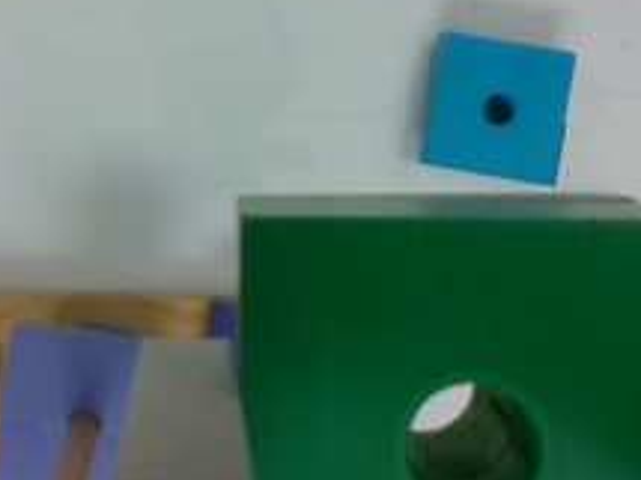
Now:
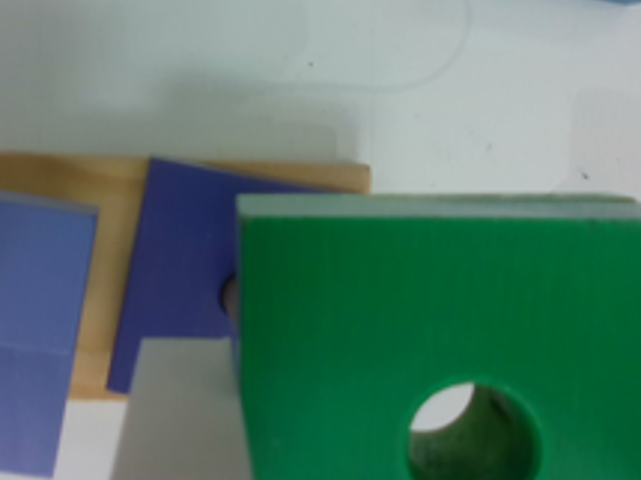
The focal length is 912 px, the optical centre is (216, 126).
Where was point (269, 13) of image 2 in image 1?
[291, 194]
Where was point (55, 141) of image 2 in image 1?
[147, 284]
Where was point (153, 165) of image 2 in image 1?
[214, 306]
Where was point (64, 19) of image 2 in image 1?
[152, 201]
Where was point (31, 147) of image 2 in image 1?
[131, 288]
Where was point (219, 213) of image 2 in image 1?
on the gripper
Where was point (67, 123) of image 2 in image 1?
[155, 272]
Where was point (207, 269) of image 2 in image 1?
on the gripper
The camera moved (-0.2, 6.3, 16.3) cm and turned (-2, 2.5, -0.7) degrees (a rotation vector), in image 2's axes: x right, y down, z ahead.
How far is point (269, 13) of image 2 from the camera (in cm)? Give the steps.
Same point in image 1: (291, 194)
Lens distortion: small
With the camera's turn undone = (291, 194) rotated by (2, -2.5, 0.7) degrees = (250, 163)
Parallax in y = 163 - 13 = 150 px
Pixels from centre = 163 - 126 = 37 px
Depth = (focal length * move down - pixels from centre * move ahead) / parallax = (912 * 6.3 - 37 * 16.3) / 150 = (5745.6 - 603.1) / 150 = 5142.5 / 150 = 34.3 cm
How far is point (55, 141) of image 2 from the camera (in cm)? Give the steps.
Same point in image 1: (147, 284)
Lens distortion: small
With the camera's turn undone = (147, 284) rotated by (2, -2.5, 0.7) degrees = (106, 251)
Parallax in y = 251 - 141 = 110 px
Pixels from centre = 251 - 126 = 125 px
Depth = (focal length * move down - pixels from centre * move ahead) / parallax = (912 * 6.3 - 125 * 16.3) / 110 = (5745.6 - 2037.5) / 110 = 3708.1 / 110 = 33.7 cm
